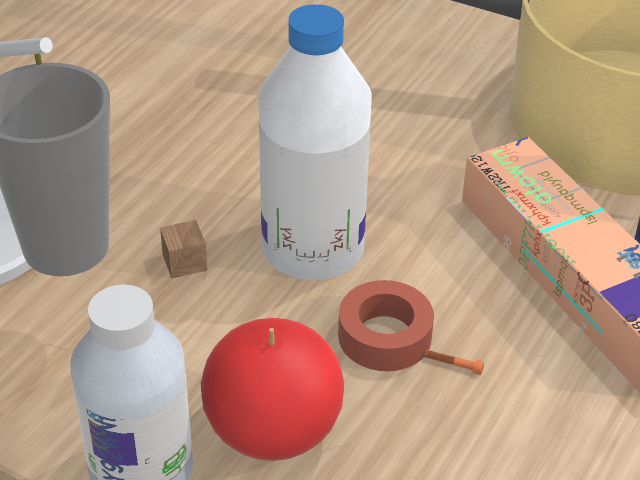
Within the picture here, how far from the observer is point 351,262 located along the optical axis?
794 millimetres

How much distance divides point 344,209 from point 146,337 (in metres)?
0.190

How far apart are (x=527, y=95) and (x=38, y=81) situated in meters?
0.344

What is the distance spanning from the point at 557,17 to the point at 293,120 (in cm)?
30.2

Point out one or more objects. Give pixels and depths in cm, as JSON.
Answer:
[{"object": "bottle", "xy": [314, 151], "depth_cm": 72.1}, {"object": "cube", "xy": [183, 248], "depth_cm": 77.5}]

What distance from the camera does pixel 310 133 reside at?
0.713 meters

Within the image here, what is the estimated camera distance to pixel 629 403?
2.365ft

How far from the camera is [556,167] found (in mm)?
812

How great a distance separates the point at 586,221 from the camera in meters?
0.775

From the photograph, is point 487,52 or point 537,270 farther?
point 487,52

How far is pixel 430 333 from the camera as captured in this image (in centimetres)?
73.9

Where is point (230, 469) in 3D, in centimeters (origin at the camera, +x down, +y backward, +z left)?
(12.1, -68.4, 4.7)

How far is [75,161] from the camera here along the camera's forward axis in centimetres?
63.5

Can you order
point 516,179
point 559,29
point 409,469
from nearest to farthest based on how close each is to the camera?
point 409,469, point 516,179, point 559,29

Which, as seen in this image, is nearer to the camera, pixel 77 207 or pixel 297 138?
pixel 77 207

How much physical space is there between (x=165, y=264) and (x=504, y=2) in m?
0.283

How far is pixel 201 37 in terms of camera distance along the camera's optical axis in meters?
0.979

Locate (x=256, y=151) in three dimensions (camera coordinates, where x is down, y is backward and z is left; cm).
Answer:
(-6.0, -88.0, 4.3)
